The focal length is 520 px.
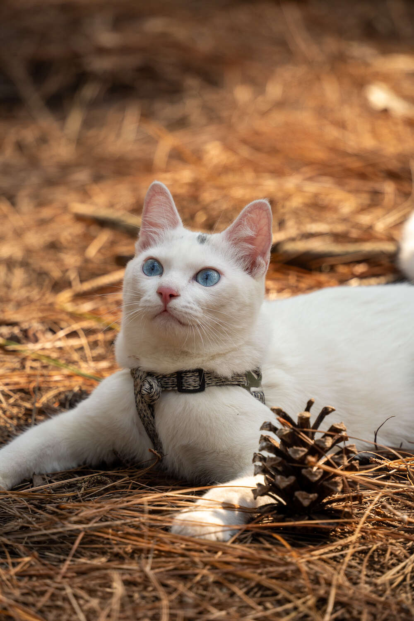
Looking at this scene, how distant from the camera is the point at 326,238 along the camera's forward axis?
3.58m

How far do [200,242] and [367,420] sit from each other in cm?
99

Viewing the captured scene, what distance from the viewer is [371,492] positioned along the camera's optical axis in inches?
69.2

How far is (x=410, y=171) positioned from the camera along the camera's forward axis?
431cm

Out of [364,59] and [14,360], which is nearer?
[14,360]

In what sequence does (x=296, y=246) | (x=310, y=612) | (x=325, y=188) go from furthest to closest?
(x=325, y=188) > (x=296, y=246) > (x=310, y=612)

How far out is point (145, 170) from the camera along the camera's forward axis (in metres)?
4.79

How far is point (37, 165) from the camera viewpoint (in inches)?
206

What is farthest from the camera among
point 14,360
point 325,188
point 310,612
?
point 325,188

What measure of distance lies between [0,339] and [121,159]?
2.75 m

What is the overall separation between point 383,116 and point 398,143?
79cm

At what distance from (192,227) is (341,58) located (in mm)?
4294

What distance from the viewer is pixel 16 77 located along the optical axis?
257 inches

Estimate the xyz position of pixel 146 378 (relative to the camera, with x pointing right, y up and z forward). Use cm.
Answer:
(-21, -24, 186)

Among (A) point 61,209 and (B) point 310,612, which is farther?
(A) point 61,209

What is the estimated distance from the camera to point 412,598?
1316 mm

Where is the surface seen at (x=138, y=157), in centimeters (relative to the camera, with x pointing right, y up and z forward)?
(-67, 150, 513)

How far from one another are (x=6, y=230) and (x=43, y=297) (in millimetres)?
1113

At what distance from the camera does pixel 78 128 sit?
19.2 ft

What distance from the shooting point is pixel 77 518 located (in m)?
1.54

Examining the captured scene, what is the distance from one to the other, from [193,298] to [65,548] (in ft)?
2.77

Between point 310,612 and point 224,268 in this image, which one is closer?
point 310,612

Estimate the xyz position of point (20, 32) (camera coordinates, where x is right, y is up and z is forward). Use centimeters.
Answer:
(-253, 375, 705)
